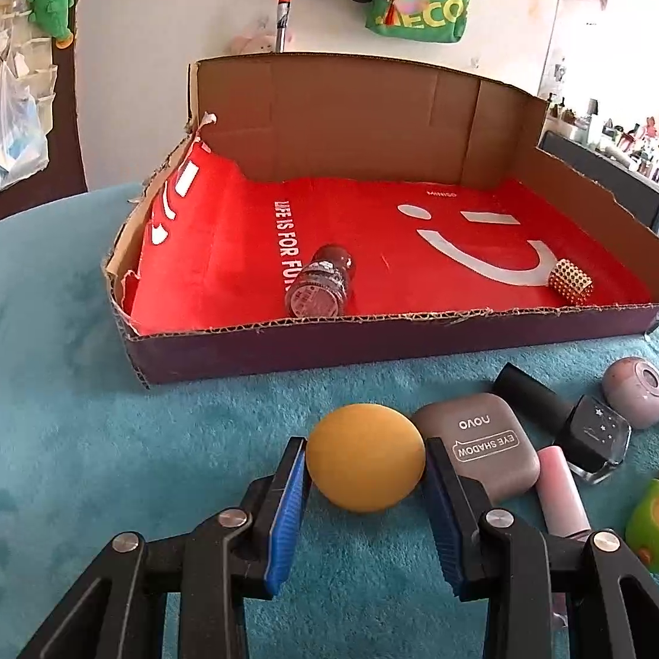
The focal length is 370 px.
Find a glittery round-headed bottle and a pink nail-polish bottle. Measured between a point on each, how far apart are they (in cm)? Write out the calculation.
Glittery round-headed bottle: at (322, 280), depth ≈ 17.3 cm
Pink nail-polish bottle: at (562, 493), depth ≈ 12.3 cm
Gap in the image plane ≈ 13.5 cm
Depth gap = 17.3 − 12.3 = 5.0 cm
Straight-line distance = √(gap in the image plane² + depth gap²) = √(13.5² + 5.0²) = 14.4 cm
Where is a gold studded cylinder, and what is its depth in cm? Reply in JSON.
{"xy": [571, 283], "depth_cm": 23.1}
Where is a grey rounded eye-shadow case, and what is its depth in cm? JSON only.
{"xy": [476, 446], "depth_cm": 13.3}
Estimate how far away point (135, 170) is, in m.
0.992
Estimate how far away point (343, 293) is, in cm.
17.9
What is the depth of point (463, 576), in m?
0.065
